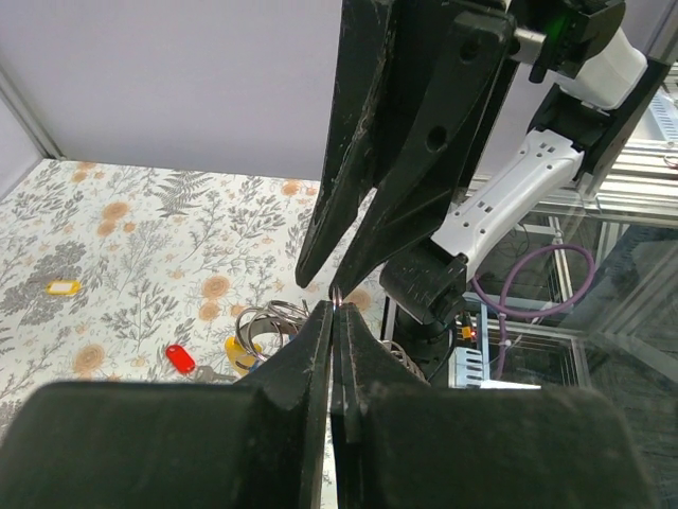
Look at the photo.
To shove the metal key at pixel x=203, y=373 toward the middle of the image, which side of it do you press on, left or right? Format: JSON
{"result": "left"}
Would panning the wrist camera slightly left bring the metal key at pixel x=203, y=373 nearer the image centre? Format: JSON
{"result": "yes"}
